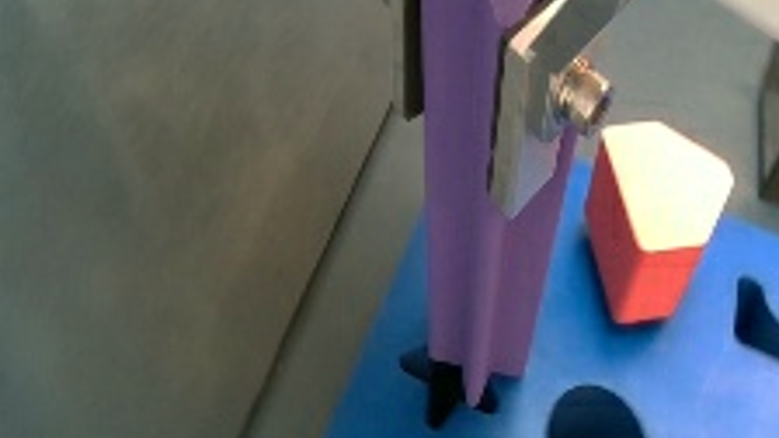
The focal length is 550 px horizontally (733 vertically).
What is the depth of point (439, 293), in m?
0.191
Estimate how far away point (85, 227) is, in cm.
23.7
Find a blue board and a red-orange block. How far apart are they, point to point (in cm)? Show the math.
Blue board: at (742, 436), depth ≈ 22.8 cm
Red-orange block: at (655, 199), depth ≈ 22.1 cm
Offset in the image plane ≈ 8.5 cm
Depth offset = 22.8 − 22.1 = 0.7 cm
Straight-line distance = √(offset in the image plane² + depth offset²) = √(8.5² + 0.7²) = 8.5 cm
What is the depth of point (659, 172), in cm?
22.8
